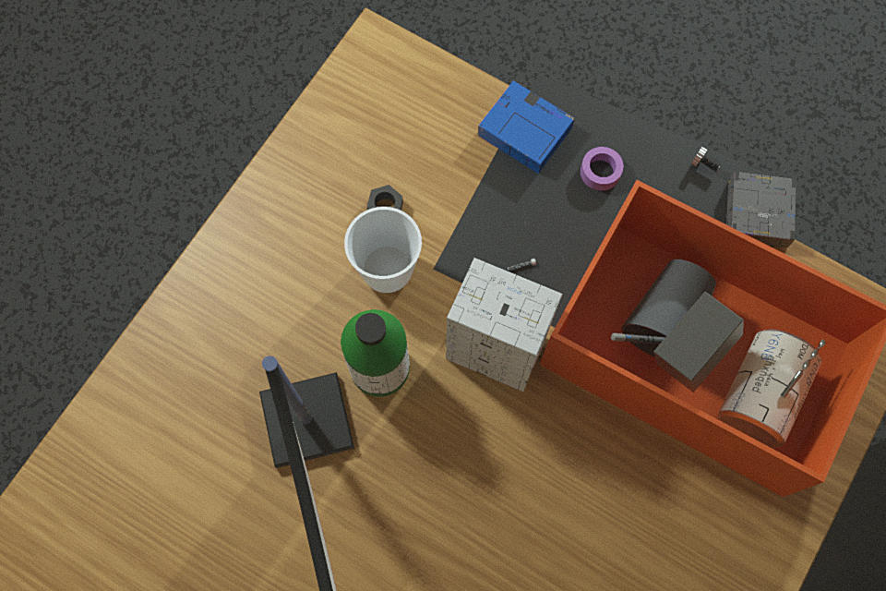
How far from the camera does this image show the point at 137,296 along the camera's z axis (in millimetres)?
1911

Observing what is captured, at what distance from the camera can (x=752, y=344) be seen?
1.083 m

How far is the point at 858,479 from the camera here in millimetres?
1568

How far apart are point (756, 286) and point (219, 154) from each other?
123.1 cm

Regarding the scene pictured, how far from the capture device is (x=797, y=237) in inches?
76.96

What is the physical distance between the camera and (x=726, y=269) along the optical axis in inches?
44.17

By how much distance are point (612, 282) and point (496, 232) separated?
14.7cm

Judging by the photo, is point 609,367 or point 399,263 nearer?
point 609,367

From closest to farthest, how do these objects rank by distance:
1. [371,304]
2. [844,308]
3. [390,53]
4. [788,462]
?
[788,462], [844,308], [371,304], [390,53]

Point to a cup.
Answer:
(668, 301)

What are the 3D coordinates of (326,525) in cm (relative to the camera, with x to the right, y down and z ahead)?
(-12.6, 24.8, 106.5)

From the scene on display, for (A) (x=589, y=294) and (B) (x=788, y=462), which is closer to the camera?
(B) (x=788, y=462)

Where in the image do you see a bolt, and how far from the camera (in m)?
[704, 161], 1.186 m

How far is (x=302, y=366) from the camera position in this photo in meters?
1.120

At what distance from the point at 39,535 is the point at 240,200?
0.434 m

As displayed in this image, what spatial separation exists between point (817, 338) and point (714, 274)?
135 mm

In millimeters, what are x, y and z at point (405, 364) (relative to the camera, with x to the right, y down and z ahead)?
(-40, 73, 1056)

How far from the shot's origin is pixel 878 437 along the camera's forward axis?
1.831 meters

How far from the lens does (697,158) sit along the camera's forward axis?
3.872 ft
